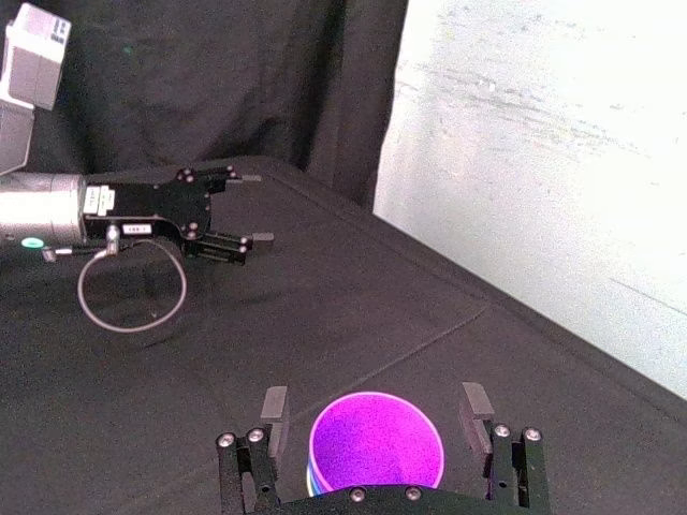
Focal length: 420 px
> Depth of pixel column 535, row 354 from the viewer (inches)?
16.5 in, roughly.
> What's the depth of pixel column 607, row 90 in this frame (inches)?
23.6 in or so.
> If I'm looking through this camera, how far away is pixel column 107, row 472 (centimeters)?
It's roughly 28.1 cm from the lens.
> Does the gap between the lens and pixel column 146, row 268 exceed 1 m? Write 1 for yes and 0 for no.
0
